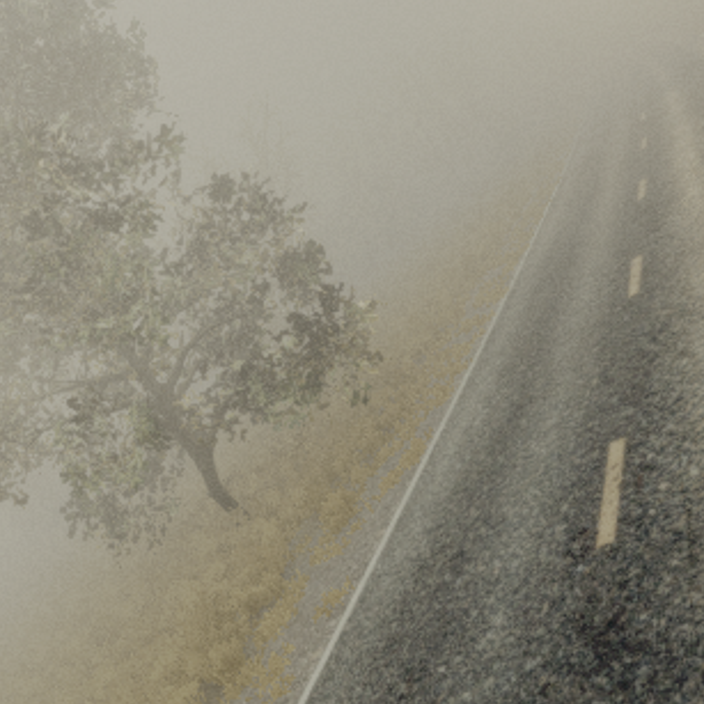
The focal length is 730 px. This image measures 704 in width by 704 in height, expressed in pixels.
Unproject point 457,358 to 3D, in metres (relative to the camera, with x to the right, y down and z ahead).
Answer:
(2.21, 0.06, 16.25)

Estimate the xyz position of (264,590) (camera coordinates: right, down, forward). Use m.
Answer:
(-1.40, 3.59, 11.60)

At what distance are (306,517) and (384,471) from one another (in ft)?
6.56

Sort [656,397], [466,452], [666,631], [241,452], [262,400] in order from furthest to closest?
[241,452] > [262,400] > [466,452] > [656,397] > [666,631]

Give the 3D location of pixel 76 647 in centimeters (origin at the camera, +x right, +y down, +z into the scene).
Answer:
(-625, 655, 1674)

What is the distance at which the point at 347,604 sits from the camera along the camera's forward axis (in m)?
9.62

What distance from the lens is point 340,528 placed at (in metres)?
12.3

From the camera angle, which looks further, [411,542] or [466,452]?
[466,452]

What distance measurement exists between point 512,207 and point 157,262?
22.2 m

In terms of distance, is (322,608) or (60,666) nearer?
(322,608)

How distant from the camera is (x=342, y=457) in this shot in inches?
575

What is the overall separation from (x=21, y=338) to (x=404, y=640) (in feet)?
49.0

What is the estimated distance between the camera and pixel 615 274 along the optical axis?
41.9ft

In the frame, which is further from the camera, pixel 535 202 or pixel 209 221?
pixel 535 202

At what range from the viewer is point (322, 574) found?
1120 cm

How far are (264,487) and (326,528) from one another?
6495 mm

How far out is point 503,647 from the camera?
629 centimetres

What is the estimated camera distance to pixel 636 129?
25113mm

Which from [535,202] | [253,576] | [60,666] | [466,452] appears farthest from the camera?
[535,202]

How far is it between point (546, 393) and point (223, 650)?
18.2 feet

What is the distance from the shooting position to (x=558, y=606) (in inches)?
246
